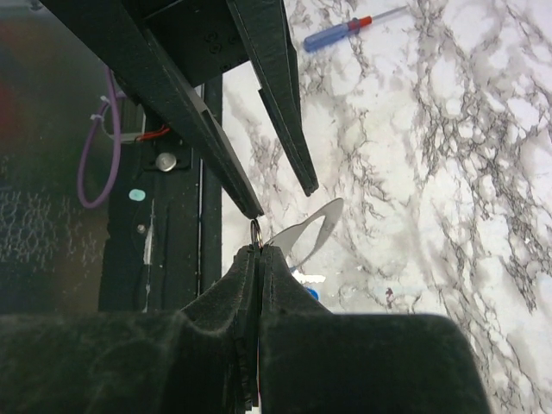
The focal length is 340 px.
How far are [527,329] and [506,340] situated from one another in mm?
30

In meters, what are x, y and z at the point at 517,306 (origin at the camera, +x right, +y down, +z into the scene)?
(0.292, 0.119, 0.408)

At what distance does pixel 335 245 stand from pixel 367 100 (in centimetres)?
23.5

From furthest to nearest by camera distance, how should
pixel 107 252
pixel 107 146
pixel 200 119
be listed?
pixel 107 146, pixel 107 252, pixel 200 119

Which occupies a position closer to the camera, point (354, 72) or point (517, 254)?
point (517, 254)

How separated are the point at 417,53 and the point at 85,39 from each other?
561 mm

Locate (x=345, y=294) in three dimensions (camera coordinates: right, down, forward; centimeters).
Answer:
(8.3, 10.5, 41.9)

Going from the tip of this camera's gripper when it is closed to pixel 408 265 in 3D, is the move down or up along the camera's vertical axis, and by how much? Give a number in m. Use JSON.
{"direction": "down", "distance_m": 0.051}

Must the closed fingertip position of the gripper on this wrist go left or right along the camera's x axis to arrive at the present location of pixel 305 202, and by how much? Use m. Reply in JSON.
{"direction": "right", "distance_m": 0.043}

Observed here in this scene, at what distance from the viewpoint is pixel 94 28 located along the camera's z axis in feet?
0.35

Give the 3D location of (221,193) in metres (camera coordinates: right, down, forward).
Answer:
(-0.080, -0.022, 0.474)

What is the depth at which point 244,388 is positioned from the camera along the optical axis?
0.215 ft

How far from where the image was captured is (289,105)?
0.428 ft

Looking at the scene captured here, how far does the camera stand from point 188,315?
73 mm

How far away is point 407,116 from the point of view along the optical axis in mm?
504

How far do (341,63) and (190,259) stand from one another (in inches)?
15.12

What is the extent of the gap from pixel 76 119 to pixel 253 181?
0.30 m

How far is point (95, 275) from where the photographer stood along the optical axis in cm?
43.3

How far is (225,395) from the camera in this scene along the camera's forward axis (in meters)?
0.06

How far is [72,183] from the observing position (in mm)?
479

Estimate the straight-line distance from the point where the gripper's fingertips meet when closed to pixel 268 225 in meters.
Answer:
0.30

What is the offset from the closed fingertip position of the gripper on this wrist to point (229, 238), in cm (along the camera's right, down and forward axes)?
(-5.9, 1.9, 29.9)

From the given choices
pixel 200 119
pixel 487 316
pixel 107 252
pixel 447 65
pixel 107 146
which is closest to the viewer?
pixel 200 119

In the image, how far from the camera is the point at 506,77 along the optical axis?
1.720ft

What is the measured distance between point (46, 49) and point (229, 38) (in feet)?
1.92

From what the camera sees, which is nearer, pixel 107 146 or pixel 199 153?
pixel 199 153

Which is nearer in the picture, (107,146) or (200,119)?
(200,119)
